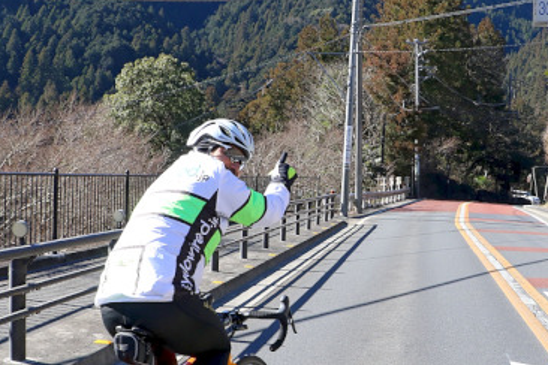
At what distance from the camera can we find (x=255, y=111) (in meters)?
79.3

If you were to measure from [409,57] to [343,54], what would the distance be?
553cm

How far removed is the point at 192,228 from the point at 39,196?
11.1 metres

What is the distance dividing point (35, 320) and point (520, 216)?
3335 cm

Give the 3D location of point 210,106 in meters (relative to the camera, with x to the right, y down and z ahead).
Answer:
(-4.48, -5.37, 66.23)

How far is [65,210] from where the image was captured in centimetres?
1484

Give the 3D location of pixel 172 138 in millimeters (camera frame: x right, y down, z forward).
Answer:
(-6140, -2676, 56951)

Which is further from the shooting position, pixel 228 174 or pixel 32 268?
pixel 32 268

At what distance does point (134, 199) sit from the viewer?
58.1ft

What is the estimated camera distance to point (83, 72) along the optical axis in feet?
233

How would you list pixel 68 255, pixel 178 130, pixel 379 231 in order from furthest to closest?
1. pixel 178 130
2. pixel 379 231
3. pixel 68 255

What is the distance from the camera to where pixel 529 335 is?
901 centimetres

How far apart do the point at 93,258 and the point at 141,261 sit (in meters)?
11.7

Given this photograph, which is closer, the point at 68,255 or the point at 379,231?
the point at 68,255

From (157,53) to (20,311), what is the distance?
7042cm

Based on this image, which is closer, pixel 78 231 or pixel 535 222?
pixel 78 231

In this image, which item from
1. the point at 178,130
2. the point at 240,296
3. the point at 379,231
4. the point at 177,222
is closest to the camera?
the point at 177,222

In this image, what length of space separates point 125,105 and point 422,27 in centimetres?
2754

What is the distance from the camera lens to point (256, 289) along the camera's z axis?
12442mm

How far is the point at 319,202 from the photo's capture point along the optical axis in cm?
2740

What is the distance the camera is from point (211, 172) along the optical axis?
3.85 m

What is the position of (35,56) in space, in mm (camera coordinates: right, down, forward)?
(-17254, -9136, 69010)

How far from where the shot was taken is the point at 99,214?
52.4 ft
